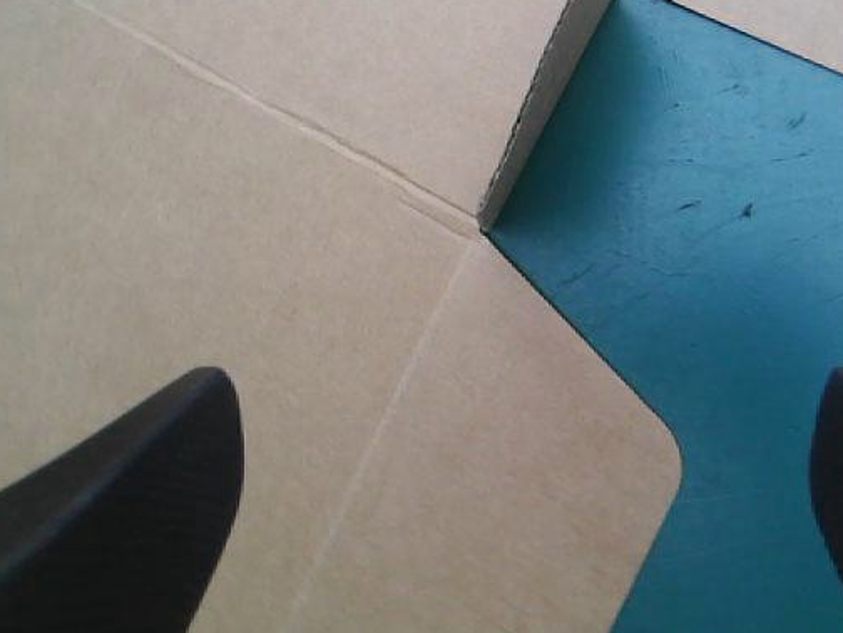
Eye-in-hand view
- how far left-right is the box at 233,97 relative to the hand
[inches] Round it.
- Maybe 4 in to the left.
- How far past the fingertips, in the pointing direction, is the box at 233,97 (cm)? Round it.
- That'd be 21 cm.
